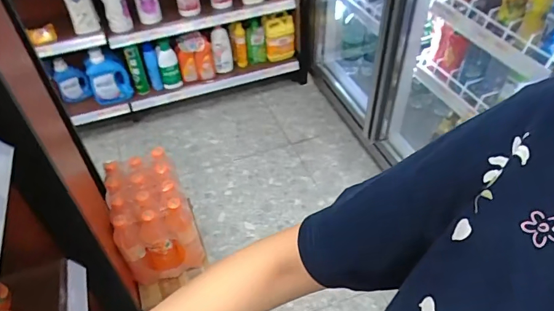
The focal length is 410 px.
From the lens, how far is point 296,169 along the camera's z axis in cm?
215.9

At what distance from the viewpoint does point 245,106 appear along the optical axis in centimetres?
264.0

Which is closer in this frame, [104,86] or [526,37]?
[526,37]

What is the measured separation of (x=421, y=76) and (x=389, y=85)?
0.169m

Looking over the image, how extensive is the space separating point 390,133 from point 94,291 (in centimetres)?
144.8

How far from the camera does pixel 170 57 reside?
7.078 ft

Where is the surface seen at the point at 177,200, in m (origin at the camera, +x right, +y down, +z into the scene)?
(-0.233, 0.106, 0.955)

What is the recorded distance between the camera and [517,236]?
21.0 centimetres

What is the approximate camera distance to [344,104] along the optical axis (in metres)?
2.332

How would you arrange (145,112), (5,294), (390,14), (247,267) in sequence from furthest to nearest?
(145,112) > (390,14) > (5,294) > (247,267)

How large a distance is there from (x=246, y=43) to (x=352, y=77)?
0.641m

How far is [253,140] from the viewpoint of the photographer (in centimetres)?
230.4

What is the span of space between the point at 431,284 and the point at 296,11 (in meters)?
2.245

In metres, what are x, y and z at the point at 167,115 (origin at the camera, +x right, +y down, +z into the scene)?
(-0.633, -0.229, 2.365)

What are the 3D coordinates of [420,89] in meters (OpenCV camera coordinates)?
(0.701, -0.324, 2.080)

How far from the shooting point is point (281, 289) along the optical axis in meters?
0.387

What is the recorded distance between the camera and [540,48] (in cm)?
113.3

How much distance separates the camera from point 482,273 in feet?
0.706

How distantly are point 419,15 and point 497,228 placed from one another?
4.852 ft

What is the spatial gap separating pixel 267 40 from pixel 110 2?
86.1 cm

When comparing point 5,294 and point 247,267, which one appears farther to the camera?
point 5,294

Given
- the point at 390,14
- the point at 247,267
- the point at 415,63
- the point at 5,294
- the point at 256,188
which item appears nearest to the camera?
the point at 247,267
